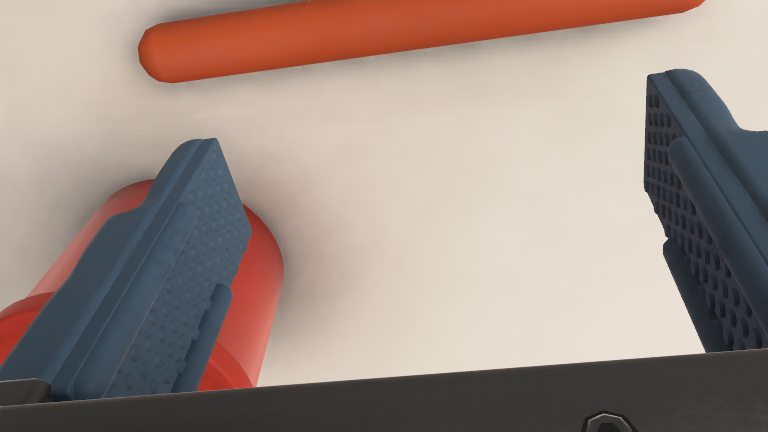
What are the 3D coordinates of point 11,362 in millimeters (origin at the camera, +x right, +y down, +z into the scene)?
(-56, 22, 98)

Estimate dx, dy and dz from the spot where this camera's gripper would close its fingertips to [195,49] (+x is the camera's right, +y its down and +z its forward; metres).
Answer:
(-0.076, -0.045, 0.077)

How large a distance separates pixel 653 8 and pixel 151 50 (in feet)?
0.56

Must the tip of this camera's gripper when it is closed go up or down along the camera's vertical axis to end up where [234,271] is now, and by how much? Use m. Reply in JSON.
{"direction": "down", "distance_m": 0.026}

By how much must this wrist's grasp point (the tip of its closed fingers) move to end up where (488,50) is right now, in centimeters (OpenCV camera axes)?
(2.8, -4.8, 9.1)

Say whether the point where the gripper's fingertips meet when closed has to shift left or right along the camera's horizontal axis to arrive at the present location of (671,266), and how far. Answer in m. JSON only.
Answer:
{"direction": "right", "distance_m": 0.043}

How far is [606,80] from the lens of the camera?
0.25 meters

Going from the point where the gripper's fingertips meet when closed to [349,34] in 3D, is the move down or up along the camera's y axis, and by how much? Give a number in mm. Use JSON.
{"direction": "up", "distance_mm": 48}

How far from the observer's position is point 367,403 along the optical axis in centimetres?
6.7

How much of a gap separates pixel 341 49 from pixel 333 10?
1.3cm

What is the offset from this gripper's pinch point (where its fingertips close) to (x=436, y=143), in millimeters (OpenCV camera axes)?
(11, -17, 115)

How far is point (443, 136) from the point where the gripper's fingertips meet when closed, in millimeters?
116

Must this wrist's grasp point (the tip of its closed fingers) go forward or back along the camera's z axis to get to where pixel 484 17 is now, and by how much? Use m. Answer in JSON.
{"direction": "forward", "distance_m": 0.062}

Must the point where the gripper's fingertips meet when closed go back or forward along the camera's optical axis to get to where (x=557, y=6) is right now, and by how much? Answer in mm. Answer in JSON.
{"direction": "forward", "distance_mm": 59}

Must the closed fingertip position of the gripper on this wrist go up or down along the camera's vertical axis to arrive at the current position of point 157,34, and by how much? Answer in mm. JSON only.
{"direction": "up", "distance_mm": 51}

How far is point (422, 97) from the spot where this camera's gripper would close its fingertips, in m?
0.11

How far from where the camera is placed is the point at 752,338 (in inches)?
3.62

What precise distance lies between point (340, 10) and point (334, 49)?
1.3 centimetres

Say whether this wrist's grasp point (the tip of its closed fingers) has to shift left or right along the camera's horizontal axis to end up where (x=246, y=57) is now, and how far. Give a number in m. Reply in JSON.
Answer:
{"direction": "left", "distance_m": 0.059}

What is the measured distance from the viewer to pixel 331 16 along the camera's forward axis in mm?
221
